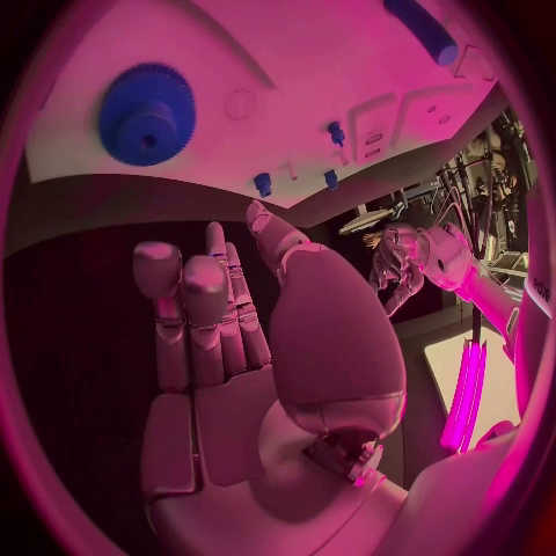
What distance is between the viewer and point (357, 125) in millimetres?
121

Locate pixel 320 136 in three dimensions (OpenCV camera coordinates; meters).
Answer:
(0.051, -0.123, 0.140)

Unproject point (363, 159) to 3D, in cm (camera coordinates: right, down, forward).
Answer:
(13.8, -14.6, 19.2)

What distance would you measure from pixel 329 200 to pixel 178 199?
37.0 centimetres

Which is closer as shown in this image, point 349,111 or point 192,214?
point 349,111

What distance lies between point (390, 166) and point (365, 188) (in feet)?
0.374

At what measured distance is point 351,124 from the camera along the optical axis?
0.127 metres

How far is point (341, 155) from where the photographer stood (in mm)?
179

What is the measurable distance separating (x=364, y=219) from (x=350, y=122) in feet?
4.875

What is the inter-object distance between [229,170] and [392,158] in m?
0.293

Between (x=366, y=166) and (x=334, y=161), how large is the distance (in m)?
0.094

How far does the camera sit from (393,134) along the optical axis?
13.8cm

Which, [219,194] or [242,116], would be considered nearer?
[242,116]

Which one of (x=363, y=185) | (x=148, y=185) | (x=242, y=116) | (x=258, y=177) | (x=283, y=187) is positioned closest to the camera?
(x=242, y=116)

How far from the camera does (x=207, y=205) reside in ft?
0.703

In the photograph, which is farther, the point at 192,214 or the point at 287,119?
the point at 192,214

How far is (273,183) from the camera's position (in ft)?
0.706

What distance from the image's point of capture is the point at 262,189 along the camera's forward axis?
18.5 centimetres

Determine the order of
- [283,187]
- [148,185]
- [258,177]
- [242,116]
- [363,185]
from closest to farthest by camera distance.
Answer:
1. [242,116]
2. [148,185]
3. [258,177]
4. [283,187]
5. [363,185]

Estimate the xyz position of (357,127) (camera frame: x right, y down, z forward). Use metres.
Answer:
(0.090, -0.128, 0.124)

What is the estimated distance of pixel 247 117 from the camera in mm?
96

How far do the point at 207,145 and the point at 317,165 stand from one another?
157 millimetres

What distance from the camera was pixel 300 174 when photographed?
212 mm
